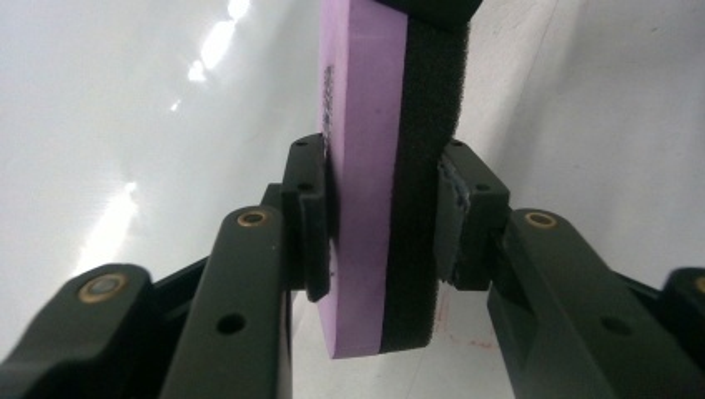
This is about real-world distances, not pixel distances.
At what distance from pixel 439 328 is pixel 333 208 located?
93 millimetres

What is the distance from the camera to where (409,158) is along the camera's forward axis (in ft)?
0.305

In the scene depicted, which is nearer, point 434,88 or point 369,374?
point 434,88

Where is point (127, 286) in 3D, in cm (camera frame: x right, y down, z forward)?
(-3.6, 1.4, 5.7)

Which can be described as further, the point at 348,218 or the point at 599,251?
the point at 599,251

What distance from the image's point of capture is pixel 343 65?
0.279 feet

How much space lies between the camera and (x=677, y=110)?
145 mm

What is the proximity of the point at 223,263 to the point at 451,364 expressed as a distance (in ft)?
0.406

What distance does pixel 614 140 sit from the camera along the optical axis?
153mm

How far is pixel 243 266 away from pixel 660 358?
0.198ft

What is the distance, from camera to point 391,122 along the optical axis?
0.089 meters

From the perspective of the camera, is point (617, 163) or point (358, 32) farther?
point (617, 163)

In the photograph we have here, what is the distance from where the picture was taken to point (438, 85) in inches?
3.49

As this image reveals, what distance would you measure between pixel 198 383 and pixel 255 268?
0.021 m

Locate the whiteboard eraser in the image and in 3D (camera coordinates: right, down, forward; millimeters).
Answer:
(378, 192), at (7, -2, 94)

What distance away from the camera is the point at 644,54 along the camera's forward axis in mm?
160

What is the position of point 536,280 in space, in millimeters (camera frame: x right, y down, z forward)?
(32, 14, 62)

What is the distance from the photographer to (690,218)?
12.9 centimetres
